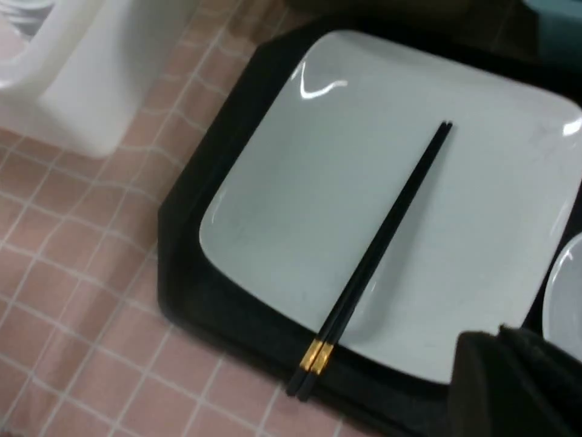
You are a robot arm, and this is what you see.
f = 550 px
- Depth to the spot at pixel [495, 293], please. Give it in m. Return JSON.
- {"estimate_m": 0.390}
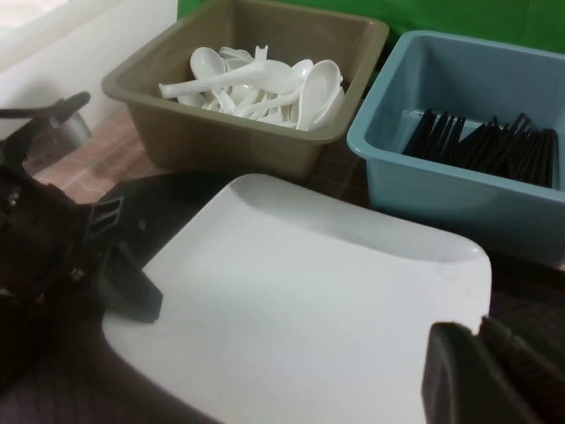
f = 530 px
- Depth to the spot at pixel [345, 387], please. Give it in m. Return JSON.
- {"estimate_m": 0.352}
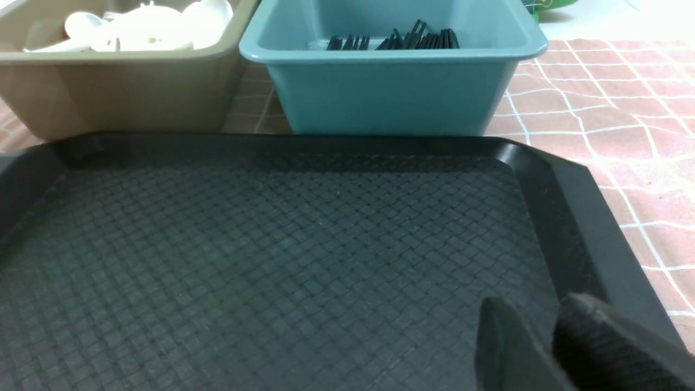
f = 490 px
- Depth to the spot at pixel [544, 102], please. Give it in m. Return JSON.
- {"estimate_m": 0.473}
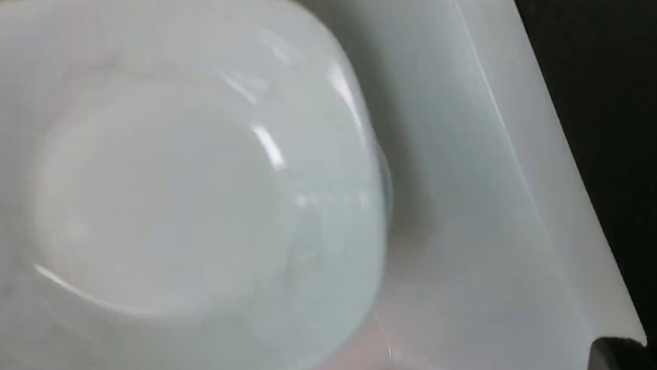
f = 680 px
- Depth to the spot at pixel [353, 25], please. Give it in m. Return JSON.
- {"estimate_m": 0.213}
